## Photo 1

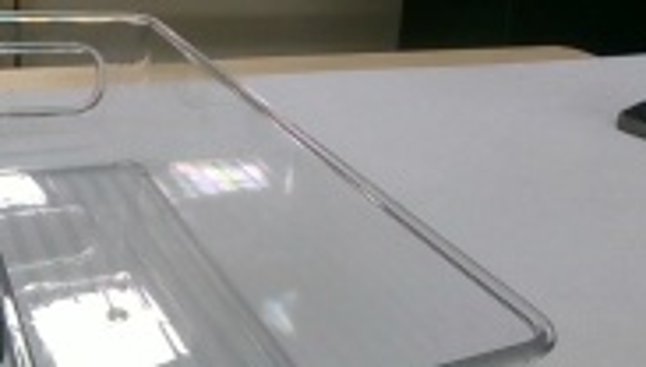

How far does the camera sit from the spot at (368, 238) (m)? 0.205
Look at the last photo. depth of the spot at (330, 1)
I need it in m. 1.917
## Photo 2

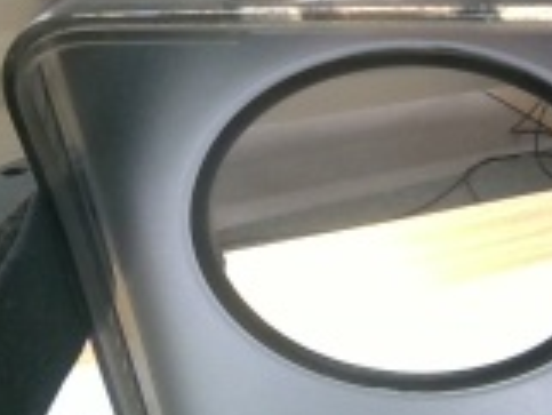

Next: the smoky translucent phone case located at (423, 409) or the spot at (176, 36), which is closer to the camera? spot at (176, 36)
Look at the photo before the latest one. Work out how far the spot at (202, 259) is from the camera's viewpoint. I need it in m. 0.299
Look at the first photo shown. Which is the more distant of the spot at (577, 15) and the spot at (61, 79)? spot at (577, 15)
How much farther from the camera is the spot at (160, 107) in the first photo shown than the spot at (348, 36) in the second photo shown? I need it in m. 0.265
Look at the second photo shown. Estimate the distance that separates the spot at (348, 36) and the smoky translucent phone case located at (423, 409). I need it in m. 0.048
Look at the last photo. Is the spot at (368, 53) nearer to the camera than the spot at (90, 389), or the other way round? spot at (368, 53)
